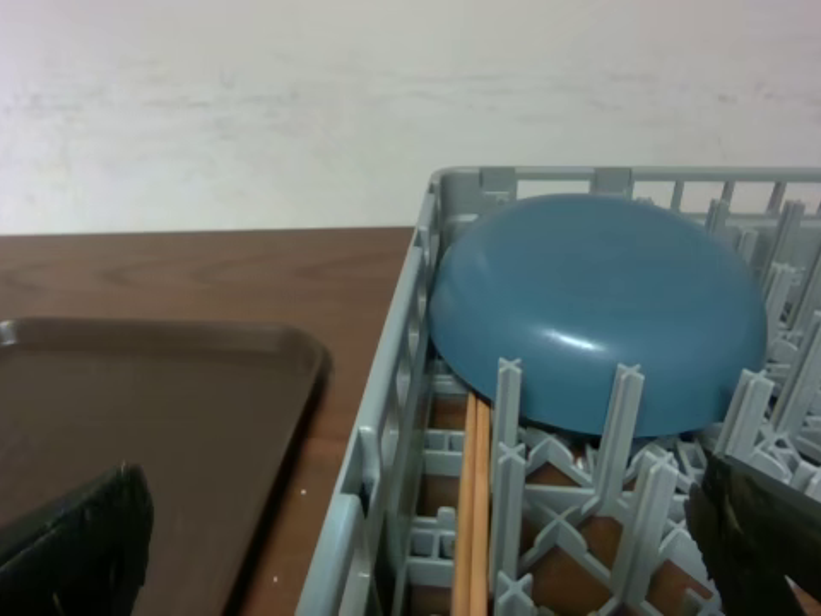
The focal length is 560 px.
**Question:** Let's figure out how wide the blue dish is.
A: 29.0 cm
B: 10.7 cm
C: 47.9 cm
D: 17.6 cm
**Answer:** D

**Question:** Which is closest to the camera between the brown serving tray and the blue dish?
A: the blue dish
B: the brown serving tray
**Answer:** A

